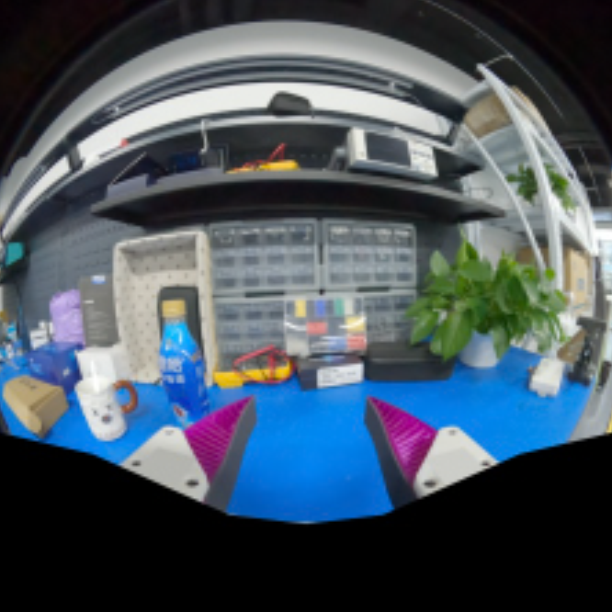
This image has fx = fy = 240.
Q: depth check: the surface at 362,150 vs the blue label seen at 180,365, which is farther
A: the surface at 362,150
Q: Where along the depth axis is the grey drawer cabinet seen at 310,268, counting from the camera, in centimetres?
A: 59.8 centimetres
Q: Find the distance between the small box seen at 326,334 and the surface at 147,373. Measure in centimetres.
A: 47.9 centimetres
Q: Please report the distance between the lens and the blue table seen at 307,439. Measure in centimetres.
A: 32.0 centimetres
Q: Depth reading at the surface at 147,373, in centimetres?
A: 51.1 centimetres
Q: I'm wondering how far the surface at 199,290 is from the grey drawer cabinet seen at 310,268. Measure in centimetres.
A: 27.2 centimetres
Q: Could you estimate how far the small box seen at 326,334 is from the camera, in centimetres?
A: 56.3 centimetres
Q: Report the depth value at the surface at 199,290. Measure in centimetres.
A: 47.9 centimetres
